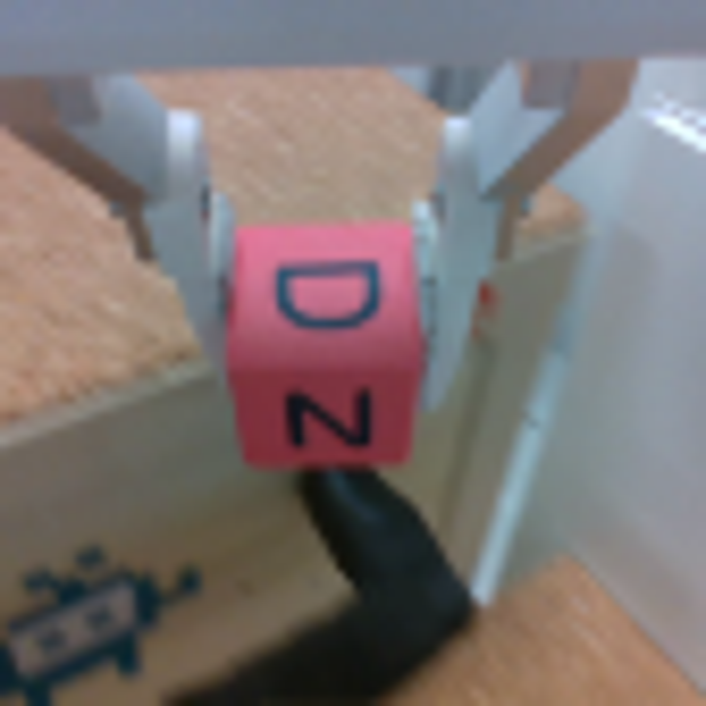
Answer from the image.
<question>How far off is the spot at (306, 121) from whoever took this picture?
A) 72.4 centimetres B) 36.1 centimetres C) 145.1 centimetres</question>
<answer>B) 36.1 centimetres</answer>
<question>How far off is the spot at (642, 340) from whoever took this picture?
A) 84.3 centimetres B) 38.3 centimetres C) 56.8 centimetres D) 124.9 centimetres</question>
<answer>B) 38.3 centimetres</answer>
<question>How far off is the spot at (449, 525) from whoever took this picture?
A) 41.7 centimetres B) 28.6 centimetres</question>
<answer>A) 41.7 centimetres</answer>
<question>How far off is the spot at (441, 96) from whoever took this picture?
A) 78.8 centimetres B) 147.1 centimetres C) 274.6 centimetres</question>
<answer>A) 78.8 centimetres</answer>
